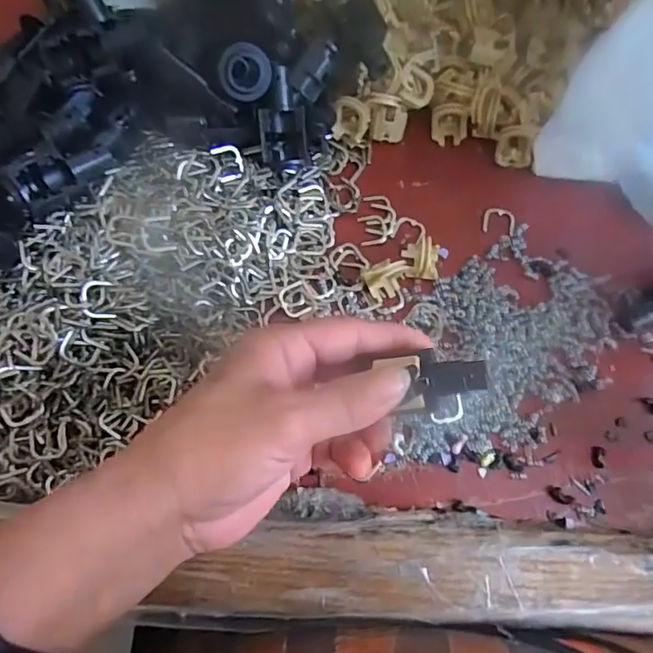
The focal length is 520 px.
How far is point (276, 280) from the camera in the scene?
0.300 meters

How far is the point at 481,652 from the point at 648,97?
249mm

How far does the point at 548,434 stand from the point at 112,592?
0.732ft

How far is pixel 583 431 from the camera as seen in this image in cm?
28.3

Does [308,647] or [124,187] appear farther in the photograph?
[124,187]

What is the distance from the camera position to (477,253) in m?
0.309

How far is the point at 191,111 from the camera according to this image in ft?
0.925

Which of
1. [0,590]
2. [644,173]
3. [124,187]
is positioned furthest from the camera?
[124,187]

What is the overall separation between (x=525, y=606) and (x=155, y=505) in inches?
7.32

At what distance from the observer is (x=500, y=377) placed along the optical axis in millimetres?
283

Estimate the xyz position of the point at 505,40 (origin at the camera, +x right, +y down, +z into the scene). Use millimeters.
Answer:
(108, -172, 312)

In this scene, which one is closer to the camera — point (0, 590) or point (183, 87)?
point (0, 590)

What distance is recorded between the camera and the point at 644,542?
0.844 feet

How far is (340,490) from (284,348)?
113mm

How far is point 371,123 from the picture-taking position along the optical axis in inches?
12.69

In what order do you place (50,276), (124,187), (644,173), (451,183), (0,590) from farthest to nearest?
(451,183)
(124,187)
(50,276)
(644,173)
(0,590)

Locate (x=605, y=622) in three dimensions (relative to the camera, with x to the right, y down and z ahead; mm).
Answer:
(133, 141, 247)

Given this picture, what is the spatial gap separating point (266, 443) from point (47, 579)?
3.07 inches

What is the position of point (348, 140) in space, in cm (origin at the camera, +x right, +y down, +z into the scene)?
(1.4, -11.7, 32.5)

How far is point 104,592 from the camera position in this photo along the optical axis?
0.170 meters

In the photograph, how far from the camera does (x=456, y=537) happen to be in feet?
0.857

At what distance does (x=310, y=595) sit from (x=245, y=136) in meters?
0.251

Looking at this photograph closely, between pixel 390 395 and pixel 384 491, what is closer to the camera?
pixel 390 395
